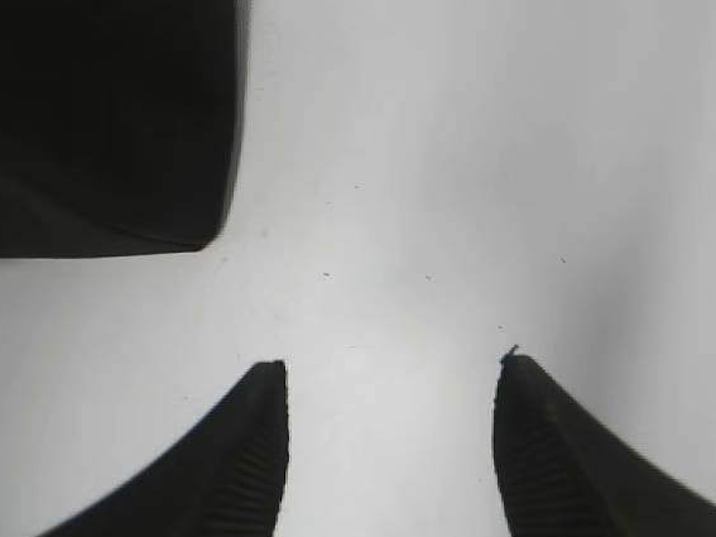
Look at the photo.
fingertip move to the bag at <105, 126>	Left: 10.5 centimeters, then up: 2.9 centimeters, then forward: 14.1 centimeters
